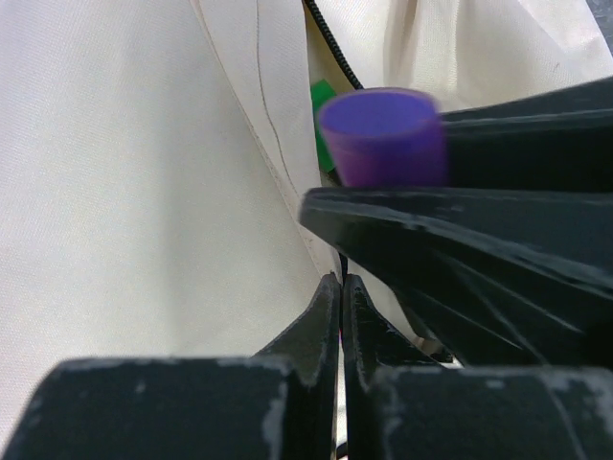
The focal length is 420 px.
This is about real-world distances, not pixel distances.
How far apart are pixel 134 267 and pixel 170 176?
0.042 metres

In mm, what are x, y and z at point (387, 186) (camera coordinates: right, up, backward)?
(17, 9, -86)

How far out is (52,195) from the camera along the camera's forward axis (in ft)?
0.575

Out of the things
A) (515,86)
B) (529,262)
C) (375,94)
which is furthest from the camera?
(515,86)

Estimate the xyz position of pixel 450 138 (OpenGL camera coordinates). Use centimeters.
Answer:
(3.0, 1.9, -8.5)

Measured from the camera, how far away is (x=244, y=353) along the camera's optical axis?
20.3 centimetres

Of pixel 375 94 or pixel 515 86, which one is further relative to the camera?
pixel 515 86

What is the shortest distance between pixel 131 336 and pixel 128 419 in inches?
6.83

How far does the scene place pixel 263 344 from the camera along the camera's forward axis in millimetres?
206

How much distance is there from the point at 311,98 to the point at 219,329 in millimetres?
114

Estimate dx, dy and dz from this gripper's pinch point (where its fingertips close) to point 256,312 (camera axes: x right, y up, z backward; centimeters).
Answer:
(-3.7, -2.1, -5.4)

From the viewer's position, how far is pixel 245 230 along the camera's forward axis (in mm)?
198

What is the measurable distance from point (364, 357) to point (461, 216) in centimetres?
3.1

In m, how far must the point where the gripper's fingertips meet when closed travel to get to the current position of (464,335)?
0.062

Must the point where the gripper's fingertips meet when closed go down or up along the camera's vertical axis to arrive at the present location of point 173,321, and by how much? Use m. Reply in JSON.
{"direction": "down", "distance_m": 0.022}

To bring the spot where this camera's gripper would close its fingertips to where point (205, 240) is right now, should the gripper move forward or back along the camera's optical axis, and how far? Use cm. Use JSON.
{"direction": "forward", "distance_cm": 4.5}

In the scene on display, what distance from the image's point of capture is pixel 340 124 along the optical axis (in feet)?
0.273

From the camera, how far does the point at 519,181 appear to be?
0.263 feet

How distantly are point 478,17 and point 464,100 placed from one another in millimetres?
36

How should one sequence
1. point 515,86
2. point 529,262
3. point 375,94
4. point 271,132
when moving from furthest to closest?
point 515,86 > point 271,132 > point 375,94 > point 529,262

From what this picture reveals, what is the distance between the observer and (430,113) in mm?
78

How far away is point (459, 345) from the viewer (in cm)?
9.4

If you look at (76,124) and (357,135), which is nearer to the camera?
(357,135)

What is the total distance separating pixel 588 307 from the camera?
6.1 centimetres

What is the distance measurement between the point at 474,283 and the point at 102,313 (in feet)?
0.538

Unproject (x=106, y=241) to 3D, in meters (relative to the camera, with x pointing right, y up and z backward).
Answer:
(-0.084, -0.005, -0.183)

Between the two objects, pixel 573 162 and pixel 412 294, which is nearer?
pixel 573 162
